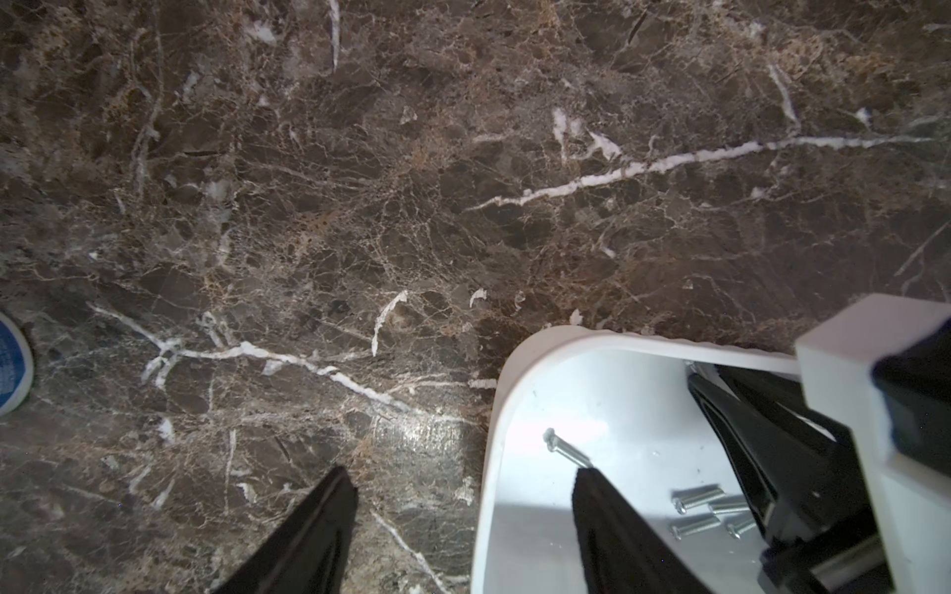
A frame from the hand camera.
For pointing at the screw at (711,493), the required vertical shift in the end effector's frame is down.
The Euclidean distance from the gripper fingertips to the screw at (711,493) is 21.8 cm.
